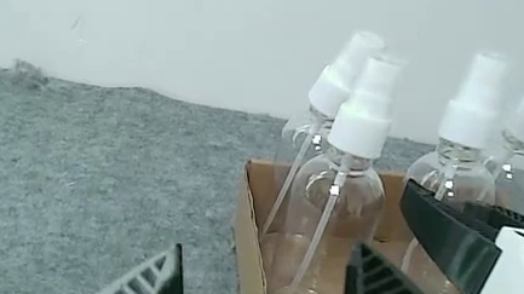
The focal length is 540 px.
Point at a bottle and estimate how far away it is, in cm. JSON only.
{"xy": [335, 192], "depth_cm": 23.8}
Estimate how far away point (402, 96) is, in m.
0.468
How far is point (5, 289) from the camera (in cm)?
27.9
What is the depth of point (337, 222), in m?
0.243
